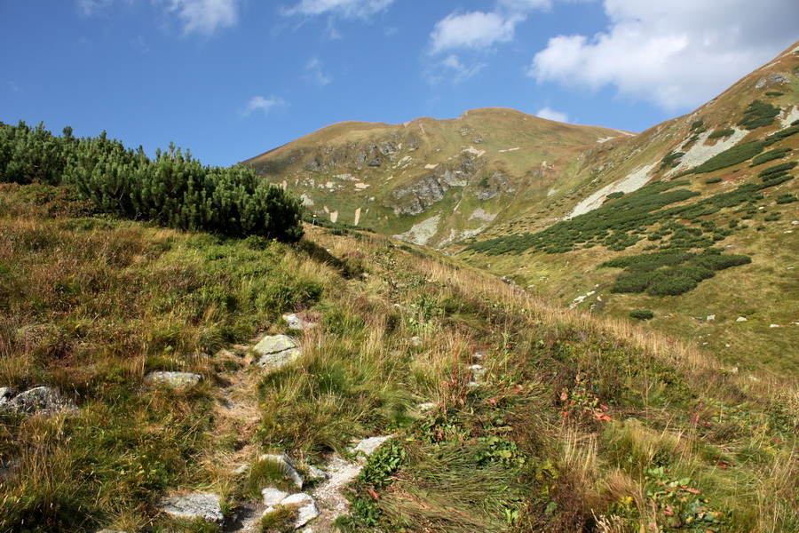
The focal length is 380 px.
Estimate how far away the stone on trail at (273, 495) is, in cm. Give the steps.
Opposite edges: (261, 493), (288, 494)
Actual span: about 23.5 cm
Span in pixels = sqrt((288 - 261)^2 + (494 - 493)^2) = 27 px
Depth = focal length * actual span / span in pixels = 380 * 23.5 / 27 = 330.7 cm
